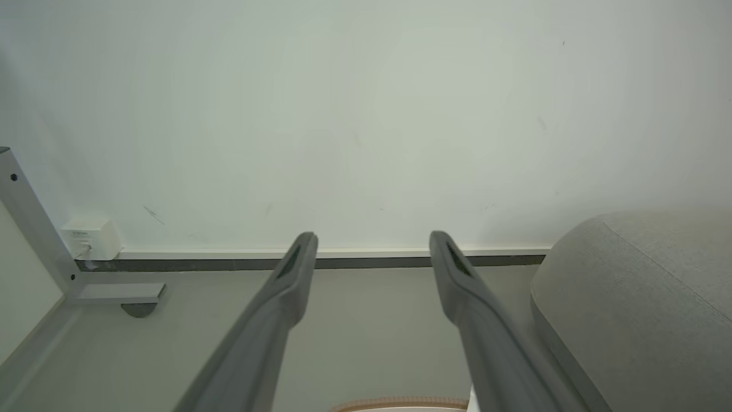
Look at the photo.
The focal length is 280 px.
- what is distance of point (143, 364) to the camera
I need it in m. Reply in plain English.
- Roughly 0.522 metres from the viewpoint.
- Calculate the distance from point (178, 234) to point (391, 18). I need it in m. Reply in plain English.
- It comes to 0.675 metres.
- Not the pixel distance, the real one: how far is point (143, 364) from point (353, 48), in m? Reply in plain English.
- About 0.734 metres.
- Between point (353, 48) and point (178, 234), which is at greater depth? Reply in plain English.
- That would be point (178, 234).
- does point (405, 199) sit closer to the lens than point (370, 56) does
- no
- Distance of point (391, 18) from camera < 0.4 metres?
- no
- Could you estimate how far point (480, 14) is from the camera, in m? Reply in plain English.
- Point (480, 14) sits about 0.502 metres away.
